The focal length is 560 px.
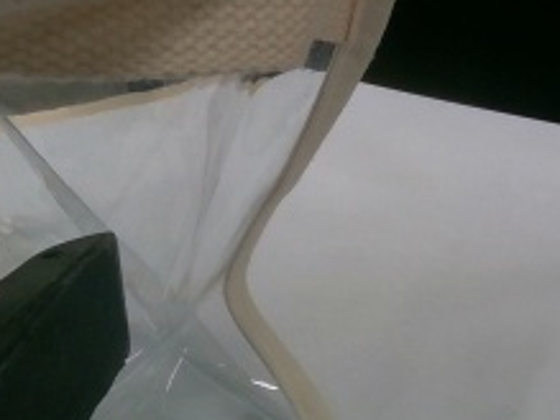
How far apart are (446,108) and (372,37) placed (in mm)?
531

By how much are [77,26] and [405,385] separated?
0.19m

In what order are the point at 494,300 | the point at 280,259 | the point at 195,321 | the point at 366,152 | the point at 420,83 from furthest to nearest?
the point at 420,83
the point at 366,152
the point at 280,259
the point at 494,300
the point at 195,321

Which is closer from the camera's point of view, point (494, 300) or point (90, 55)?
point (90, 55)

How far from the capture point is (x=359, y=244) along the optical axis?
1.053ft

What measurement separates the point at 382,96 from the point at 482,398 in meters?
0.50

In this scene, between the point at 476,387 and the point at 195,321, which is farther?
the point at 195,321

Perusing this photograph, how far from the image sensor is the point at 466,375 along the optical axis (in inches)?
8.77

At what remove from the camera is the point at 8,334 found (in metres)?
0.07

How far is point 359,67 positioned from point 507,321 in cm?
17.3

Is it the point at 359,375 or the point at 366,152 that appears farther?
the point at 366,152

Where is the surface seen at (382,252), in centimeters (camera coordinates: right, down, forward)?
(5.9, 2.4, 31.4)

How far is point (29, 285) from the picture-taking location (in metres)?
0.07

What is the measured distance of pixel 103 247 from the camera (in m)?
0.09

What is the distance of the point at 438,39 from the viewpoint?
0.64 m

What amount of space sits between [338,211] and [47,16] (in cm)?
30.5

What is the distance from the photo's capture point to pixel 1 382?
0.06m

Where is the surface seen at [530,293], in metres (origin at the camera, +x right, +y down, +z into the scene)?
(0.133, 0.044, 0.282)

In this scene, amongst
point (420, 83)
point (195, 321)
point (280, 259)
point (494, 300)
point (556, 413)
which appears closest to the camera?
point (556, 413)

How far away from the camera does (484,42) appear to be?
0.61 meters

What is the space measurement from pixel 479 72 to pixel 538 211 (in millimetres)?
296

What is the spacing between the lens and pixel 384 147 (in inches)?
19.22

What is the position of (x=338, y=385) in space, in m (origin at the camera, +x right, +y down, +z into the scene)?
(0.023, 0.069, 0.215)
